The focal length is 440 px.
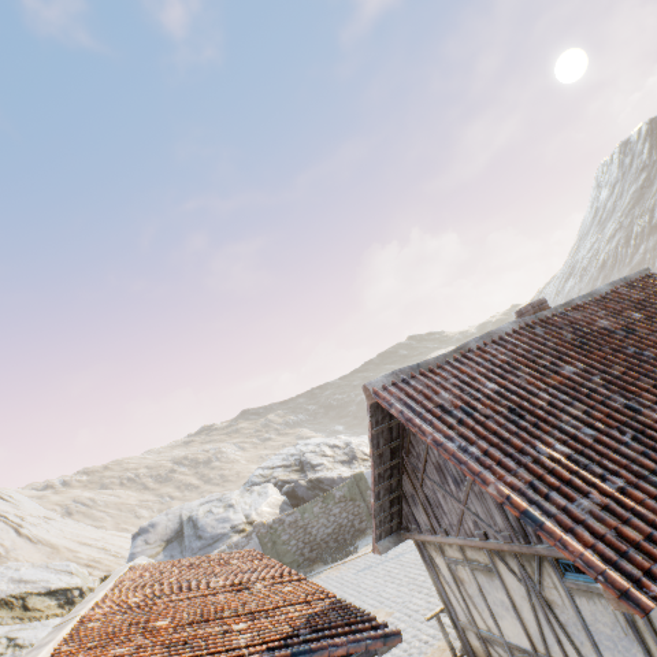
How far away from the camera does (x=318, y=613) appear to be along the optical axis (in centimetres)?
595

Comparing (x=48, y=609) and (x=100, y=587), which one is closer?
(x=100, y=587)

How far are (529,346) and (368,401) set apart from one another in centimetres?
309

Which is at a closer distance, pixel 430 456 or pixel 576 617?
pixel 576 617

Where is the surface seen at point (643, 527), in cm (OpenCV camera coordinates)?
(323, 205, 423)

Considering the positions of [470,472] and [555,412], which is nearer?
[470,472]

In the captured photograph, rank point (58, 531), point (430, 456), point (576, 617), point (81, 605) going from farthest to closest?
point (58, 531)
point (81, 605)
point (430, 456)
point (576, 617)

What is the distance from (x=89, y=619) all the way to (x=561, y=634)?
24.9 ft

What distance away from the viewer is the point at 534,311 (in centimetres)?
917

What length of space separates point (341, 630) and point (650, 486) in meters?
4.02

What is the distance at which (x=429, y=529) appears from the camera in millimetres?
7760

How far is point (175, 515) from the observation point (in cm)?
2755

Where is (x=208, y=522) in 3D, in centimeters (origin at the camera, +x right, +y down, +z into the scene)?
(-691, 1135, 2441)

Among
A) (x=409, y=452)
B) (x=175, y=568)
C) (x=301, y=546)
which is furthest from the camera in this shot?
(x=301, y=546)

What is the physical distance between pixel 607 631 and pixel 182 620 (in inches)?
234

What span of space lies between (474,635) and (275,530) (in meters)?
16.5

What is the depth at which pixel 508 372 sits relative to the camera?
6992 mm

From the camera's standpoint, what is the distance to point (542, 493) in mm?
4772

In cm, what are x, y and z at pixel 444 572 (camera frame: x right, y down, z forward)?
(235, 498, 835)

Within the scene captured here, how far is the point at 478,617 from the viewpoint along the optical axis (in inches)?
303

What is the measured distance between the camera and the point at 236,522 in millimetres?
23847

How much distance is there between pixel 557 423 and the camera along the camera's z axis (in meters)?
5.77

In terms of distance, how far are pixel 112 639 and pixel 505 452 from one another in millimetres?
6010
